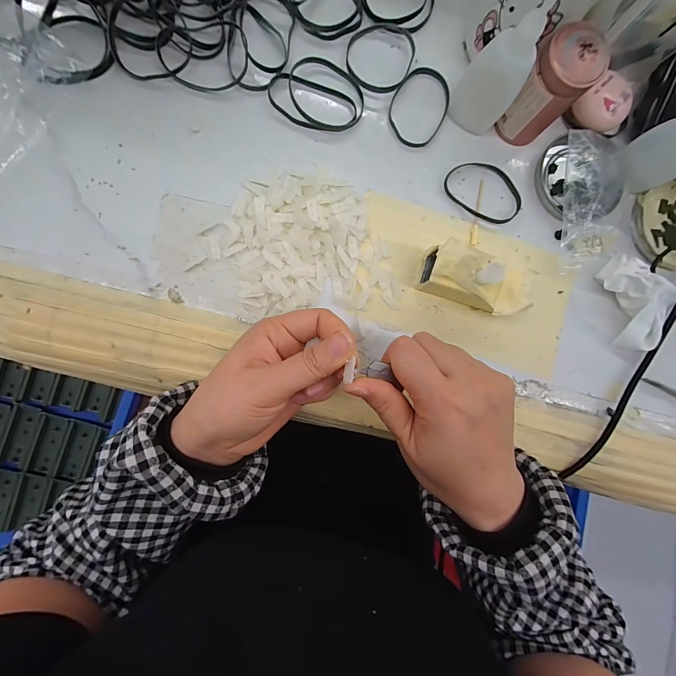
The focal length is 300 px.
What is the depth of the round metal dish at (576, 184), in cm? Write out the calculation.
Endpoints: (591, 132), (592, 218)
Physical size ≈ 7.5 cm
Size in the image = √((592 - 591)² + (218 - 132)²) = 86 px
Distance = focal length × physical size / size in the image = 300 × 7.5 / 86 = 26.2 cm
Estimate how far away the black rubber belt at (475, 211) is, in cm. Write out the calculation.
Endpoints: (452, 168), (517, 214)
Physical size ≈ 7.0 cm
Size in the image = √((517 - 452)² + (214 - 168)²) = 80 px
Distance = focal length × physical size / size in the image = 300 × 7.0 / 80 = 26.2 cm
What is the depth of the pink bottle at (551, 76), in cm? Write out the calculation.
Endpoints: (496, 130), (601, 33)
Physical size ≈ 11.2 cm
Size in the image = √((601 - 496)² + (130 - 33)²) = 143 px
Distance = focal length × physical size / size in the image = 300 × 11.2 / 143 = 23.5 cm
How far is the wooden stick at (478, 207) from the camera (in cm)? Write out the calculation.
Endpoints: (481, 179), (473, 246)
Physical size ≈ 5.9 cm
Size in the image = √((481 - 473)² + (246 - 179)²) = 67 px
Distance = focal length × physical size / size in the image = 300 × 5.9 / 67 = 26.4 cm
